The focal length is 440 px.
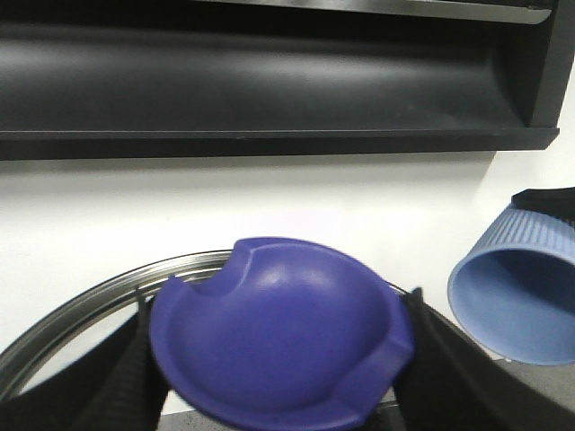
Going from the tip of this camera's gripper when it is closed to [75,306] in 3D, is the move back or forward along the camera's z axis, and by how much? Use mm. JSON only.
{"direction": "forward", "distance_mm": 40}

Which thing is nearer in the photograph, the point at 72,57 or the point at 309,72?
the point at 72,57

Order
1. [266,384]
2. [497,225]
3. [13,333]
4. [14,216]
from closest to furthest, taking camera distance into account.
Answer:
[266,384] < [497,225] < [14,216] < [13,333]

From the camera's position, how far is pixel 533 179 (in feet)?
1.765

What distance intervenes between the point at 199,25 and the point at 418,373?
0.346 metres

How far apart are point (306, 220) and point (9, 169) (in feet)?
0.911

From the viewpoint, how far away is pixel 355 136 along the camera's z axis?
38.7 centimetres

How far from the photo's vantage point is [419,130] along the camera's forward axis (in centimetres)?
40.7

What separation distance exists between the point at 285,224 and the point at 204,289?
1.161 ft

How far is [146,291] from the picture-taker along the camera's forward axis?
0.551ft

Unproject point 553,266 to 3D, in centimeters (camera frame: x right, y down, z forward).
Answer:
(17.9, 4.6, 30.1)

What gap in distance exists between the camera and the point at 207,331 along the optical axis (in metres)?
0.105

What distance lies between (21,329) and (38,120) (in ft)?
0.695

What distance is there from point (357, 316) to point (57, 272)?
38.2 centimetres

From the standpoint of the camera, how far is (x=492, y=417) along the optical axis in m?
0.066

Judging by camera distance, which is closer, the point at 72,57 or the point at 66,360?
the point at 72,57

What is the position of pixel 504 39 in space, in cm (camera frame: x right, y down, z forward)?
(21.8, -15.9, 45.0)

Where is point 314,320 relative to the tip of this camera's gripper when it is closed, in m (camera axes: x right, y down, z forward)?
(0.007, -0.001, -0.002)

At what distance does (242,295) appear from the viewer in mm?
115

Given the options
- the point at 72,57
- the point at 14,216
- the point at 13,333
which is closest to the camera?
the point at 72,57

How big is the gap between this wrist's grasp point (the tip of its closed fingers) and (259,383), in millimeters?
21

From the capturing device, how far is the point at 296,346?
0.356 ft

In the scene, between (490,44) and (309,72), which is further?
(490,44)

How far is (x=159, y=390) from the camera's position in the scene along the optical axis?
0.310 feet

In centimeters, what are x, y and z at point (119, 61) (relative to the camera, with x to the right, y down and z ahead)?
(-13.4, -10.8, 35.5)

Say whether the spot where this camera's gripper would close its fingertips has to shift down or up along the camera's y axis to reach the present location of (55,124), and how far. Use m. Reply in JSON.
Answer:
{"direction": "up", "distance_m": 0.088}

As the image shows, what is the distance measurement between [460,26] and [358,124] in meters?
0.151
